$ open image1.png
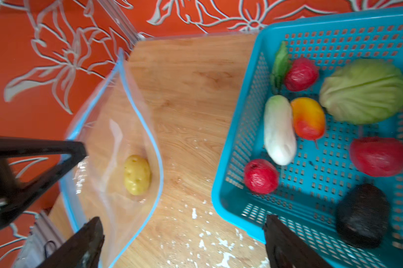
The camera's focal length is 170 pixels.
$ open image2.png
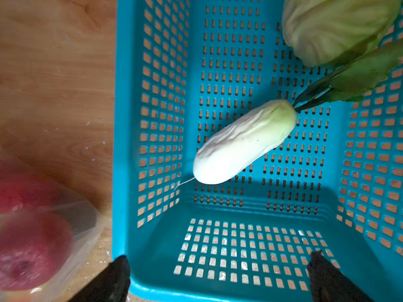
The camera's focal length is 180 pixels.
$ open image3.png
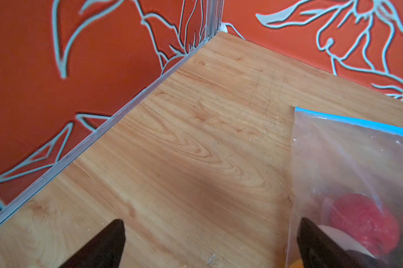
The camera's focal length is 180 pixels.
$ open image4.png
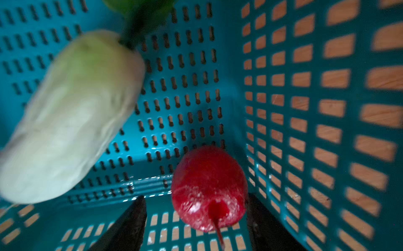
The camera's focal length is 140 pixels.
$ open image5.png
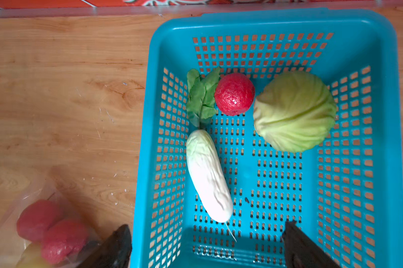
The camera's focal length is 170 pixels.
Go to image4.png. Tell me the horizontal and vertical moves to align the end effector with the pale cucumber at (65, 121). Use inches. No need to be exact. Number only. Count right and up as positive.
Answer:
[-3, 2]
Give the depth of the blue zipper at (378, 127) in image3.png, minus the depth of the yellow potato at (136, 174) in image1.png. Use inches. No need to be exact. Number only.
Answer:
-6
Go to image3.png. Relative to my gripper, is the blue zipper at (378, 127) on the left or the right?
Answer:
right
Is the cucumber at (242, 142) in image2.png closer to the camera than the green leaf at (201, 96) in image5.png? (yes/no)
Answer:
Yes
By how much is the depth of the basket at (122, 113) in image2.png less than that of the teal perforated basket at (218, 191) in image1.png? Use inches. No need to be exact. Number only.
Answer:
5
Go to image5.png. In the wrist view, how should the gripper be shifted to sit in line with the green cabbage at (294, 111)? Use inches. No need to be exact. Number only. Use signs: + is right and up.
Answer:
[4, 1]
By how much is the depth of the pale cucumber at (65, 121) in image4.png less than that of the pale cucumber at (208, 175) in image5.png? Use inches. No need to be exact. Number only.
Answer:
6
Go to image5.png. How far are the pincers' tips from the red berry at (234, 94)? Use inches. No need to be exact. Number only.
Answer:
7
